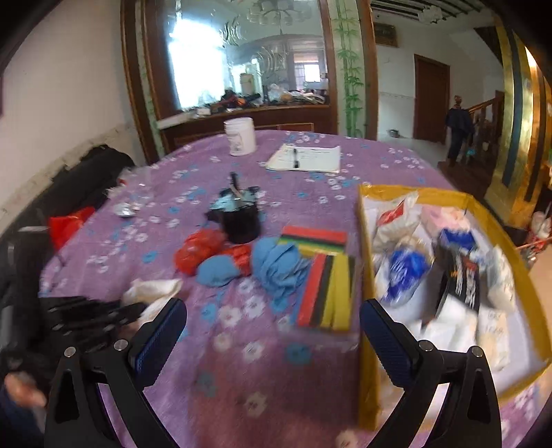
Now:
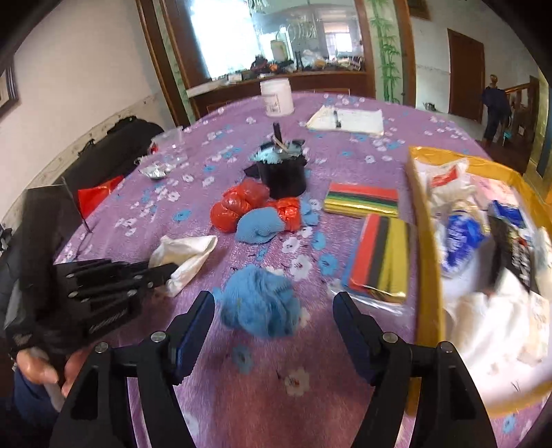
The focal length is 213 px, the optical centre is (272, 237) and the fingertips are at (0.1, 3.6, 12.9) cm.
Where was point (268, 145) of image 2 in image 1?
[227, 191]
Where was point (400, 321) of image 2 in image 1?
[344, 351]
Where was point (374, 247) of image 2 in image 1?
[319, 287]
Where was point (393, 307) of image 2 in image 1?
[337, 339]
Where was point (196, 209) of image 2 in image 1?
[162, 251]
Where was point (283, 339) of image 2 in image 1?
[241, 369]
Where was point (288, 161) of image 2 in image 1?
[244, 209]
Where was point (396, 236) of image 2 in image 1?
[340, 275]
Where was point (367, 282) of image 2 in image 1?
[312, 319]
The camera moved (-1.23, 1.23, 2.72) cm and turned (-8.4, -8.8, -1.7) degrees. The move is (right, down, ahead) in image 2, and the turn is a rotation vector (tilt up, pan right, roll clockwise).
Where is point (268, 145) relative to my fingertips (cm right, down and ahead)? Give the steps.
Same point in image 1: (227, 191)
Lens distortion: too large to triangulate
Depth ≈ 25.7 cm
Right of the camera ≈ -0.5 cm
Down from the camera ≈ -12.0 cm
Offset = (right, down, depth) - fingertips = (-0.5, -12.0, 25.7) - (0.1, 3.6, 12.9) = (-0.6, -15.6, 12.8) cm
Would the fingertips close on that exact spot? no
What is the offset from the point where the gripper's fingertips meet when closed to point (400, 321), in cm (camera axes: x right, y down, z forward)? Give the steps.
Same point in image 1: (344, 351)
Lens distortion: too large to triangulate
Depth ≈ 13.2 cm
Right of the camera ≈ 9.8 cm
Down from the camera ≈ 6.4 cm
Offset = (right, down, depth) - fingertips = (9.8, 6.4, 13.2) - (0.1, 3.6, 12.9) = (9.7, 2.8, 0.3) cm
Would the fingertips close on that exact spot? no
